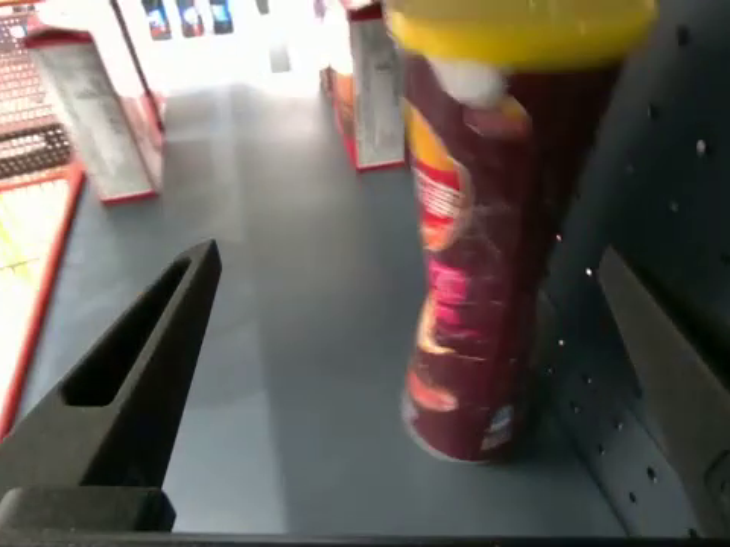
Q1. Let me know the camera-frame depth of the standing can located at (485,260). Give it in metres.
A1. about 0.150 metres

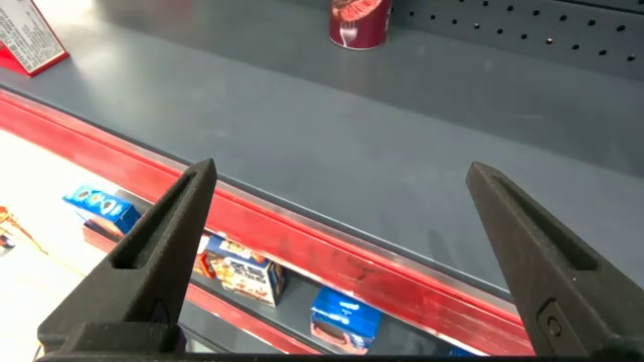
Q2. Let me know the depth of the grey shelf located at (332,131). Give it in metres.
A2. about 0.304 metres

